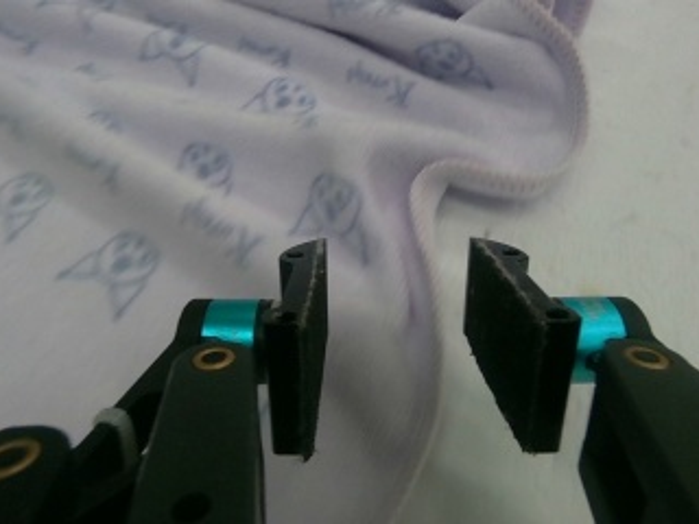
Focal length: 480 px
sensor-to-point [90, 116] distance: 18.4 centimeters.
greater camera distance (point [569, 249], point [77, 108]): Point [77, 108].
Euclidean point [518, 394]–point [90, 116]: 18.4 centimeters.
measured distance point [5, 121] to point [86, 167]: 5.5 centimeters.
